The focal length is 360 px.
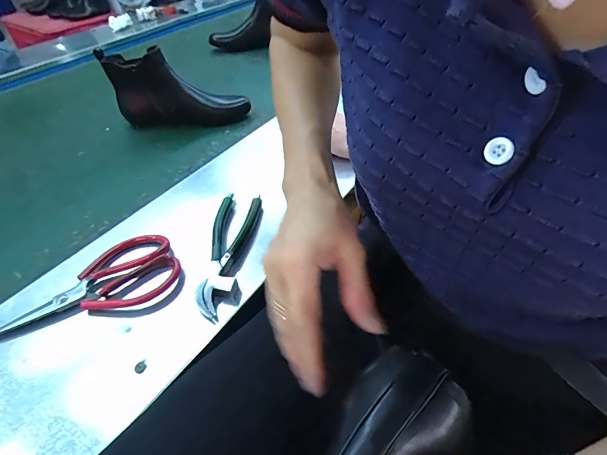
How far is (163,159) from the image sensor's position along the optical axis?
0.658 m

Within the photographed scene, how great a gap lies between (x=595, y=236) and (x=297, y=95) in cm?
25.8

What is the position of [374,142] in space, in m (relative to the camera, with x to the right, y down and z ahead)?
(0.040, -0.048, 0.202)

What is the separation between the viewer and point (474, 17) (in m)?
0.139

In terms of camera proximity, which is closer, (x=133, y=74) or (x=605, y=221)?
(x=605, y=221)

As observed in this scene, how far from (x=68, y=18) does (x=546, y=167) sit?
2442 mm

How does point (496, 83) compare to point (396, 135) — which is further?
point (396, 135)

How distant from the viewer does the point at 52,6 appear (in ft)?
6.566

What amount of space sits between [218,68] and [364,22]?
93.8 centimetres

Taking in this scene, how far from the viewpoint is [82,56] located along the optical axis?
109.3 cm

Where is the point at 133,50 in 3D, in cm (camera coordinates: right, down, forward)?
(-54.8, -57.2, 115.9)

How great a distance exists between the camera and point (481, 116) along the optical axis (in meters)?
0.170

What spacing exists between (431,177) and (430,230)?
4.5 centimetres

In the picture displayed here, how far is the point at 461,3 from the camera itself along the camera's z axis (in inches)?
5.47

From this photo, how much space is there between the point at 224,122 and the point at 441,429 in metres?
0.699

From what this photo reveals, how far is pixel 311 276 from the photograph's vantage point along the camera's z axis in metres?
0.245

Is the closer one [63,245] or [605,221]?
[605,221]

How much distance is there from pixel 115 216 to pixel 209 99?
31.3 cm

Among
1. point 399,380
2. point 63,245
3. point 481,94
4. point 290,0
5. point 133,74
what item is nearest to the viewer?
point 481,94

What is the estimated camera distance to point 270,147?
26.99 inches

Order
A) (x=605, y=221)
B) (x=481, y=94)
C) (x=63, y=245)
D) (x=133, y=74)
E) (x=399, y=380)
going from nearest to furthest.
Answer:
(x=605, y=221), (x=481, y=94), (x=399, y=380), (x=63, y=245), (x=133, y=74)

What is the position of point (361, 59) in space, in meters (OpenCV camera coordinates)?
(0.031, -0.090, 0.192)

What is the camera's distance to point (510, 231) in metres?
0.170
